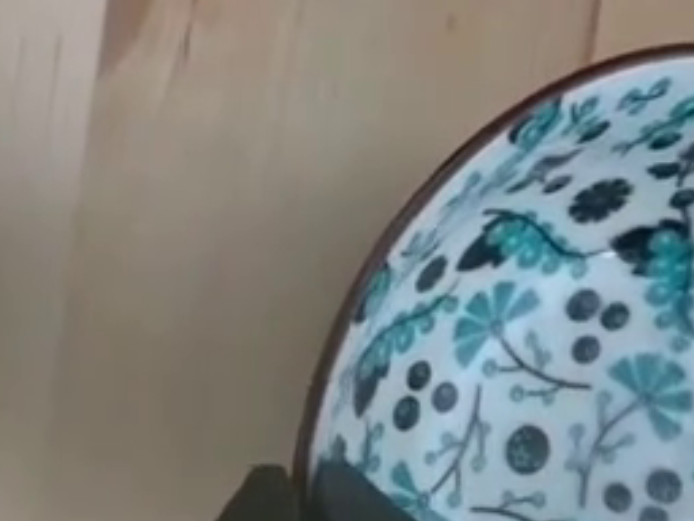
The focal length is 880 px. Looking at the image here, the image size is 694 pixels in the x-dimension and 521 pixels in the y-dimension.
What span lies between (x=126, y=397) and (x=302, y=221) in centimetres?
4.4

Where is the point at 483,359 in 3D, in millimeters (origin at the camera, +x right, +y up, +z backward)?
(24, -18, -165)

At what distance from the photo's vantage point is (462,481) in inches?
6.41

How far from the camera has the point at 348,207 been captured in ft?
0.537

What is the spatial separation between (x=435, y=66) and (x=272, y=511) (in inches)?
4.14

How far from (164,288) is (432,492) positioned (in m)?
0.060

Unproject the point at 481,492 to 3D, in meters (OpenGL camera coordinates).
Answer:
(0.024, -0.043, -0.164)

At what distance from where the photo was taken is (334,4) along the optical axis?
16.4 centimetres

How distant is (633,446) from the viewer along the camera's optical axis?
172 mm

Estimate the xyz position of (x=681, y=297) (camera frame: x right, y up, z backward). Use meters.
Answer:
(0.060, -0.007, -0.170)

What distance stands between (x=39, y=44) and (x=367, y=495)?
0.096 meters

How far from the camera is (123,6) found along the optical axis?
151mm

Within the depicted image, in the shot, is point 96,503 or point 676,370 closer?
point 96,503

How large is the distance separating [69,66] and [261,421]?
0.070 metres

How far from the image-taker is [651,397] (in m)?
0.172

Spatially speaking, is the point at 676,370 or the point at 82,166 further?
the point at 676,370

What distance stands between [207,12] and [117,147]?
0.028m

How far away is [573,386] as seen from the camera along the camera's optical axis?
0.170 meters

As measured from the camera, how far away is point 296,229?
0.525ft

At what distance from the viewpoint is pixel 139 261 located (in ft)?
0.493
